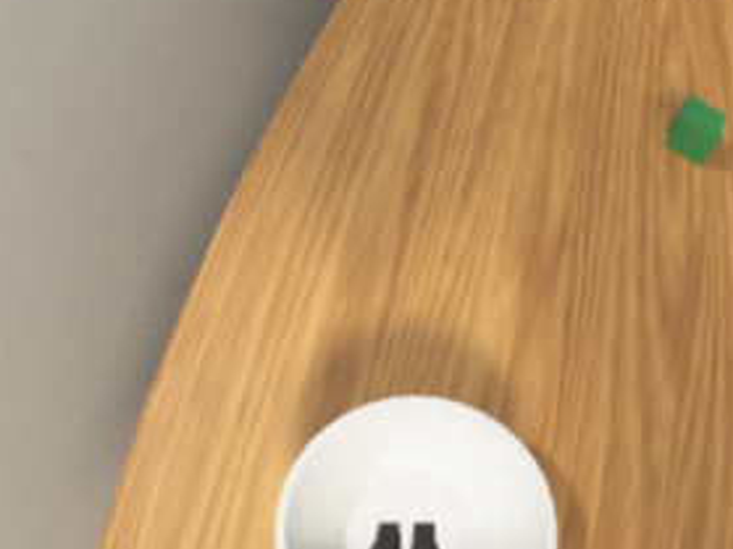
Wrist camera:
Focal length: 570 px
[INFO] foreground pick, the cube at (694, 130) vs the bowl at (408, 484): the bowl
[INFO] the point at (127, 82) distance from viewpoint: 22.6 inches
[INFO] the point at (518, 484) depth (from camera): 8.3 inches
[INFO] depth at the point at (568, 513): 8.9 inches
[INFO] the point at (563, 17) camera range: 14.2 inches
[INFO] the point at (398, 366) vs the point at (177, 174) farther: the point at (177, 174)
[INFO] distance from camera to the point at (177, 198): 30.9 inches
